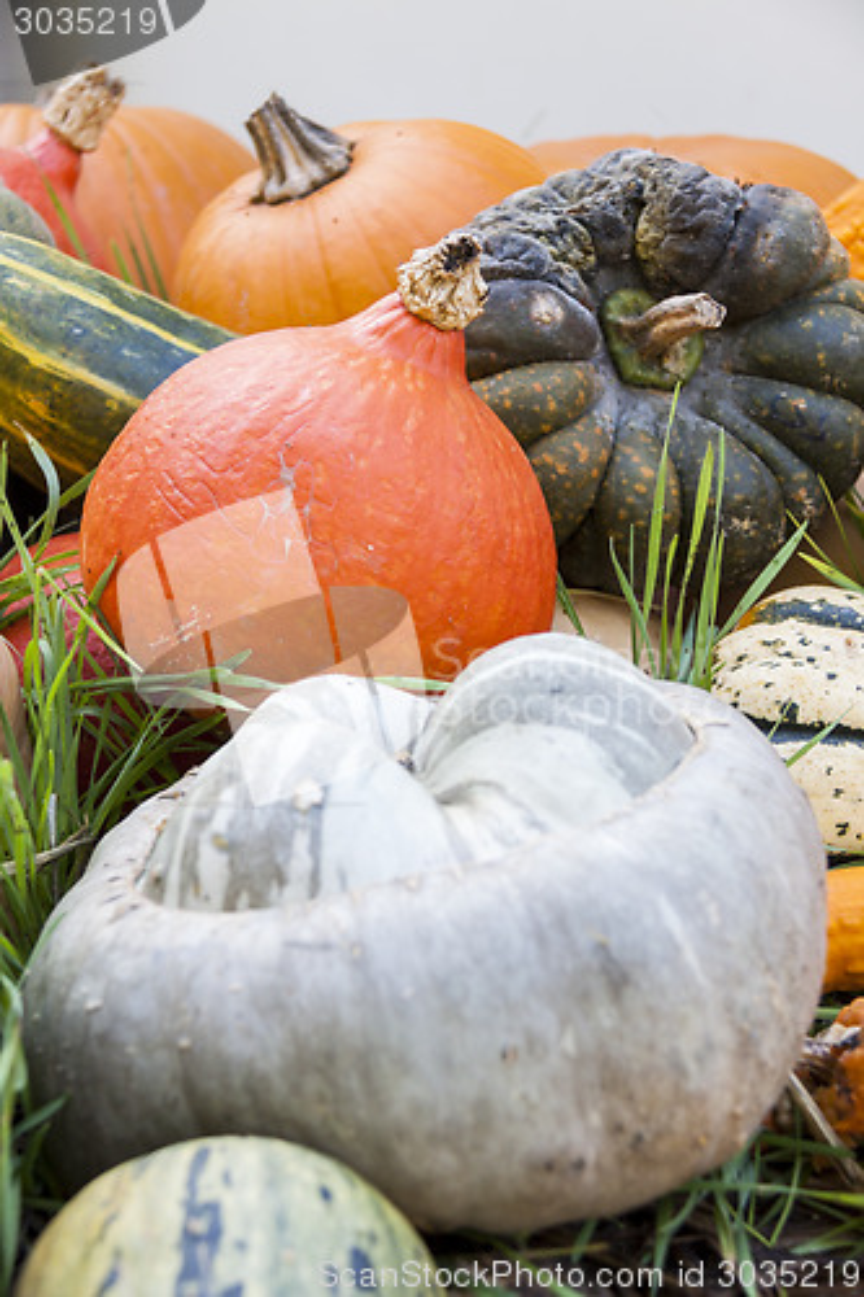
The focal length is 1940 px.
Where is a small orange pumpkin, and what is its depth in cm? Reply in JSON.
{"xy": [336, 214], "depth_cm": 93.1}
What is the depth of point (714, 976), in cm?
55.2
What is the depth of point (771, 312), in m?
0.860
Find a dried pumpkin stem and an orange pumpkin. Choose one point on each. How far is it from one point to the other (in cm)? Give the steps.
Dried pumpkin stem: pixel (294, 151), depth ≈ 95.7 cm
Orange pumpkin: pixel (325, 501), depth ≈ 70.7 cm
Offset in the image plane ≈ 19.4 cm
Depth offset = 95.7 − 70.7 = 25.0 cm
Total distance = √(offset in the image plane² + depth offset²) = √(19.4² + 25.0²) = 31.6 cm
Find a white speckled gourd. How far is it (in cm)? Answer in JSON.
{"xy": [444, 945], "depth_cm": 54.1}
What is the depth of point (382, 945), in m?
0.542
